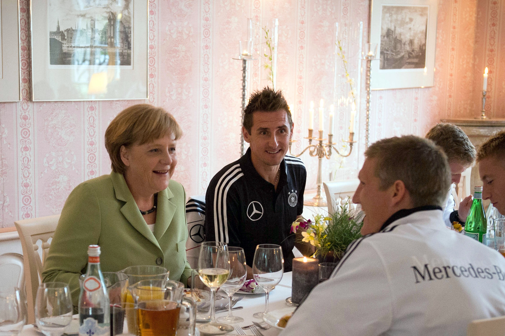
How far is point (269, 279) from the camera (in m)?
2.064
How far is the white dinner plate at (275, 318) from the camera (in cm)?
201.8
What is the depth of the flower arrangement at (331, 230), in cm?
219.3
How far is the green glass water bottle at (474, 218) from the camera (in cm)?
298.8
